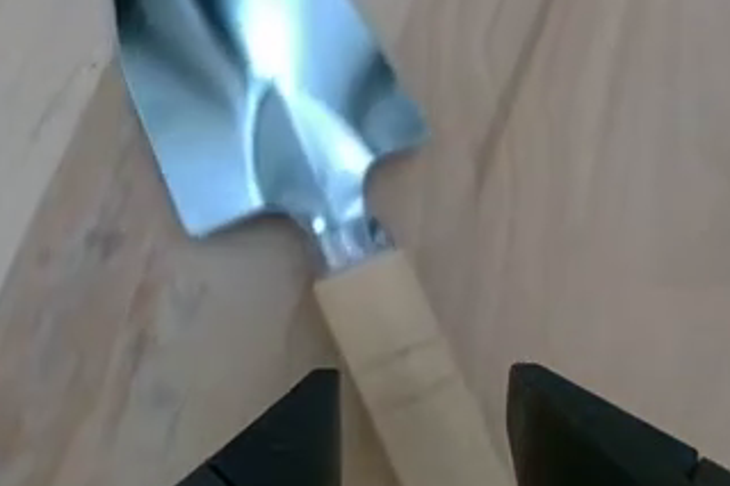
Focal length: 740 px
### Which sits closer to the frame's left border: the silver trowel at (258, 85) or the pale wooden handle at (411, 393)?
the silver trowel

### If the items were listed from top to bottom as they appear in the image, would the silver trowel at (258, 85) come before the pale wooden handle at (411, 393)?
yes

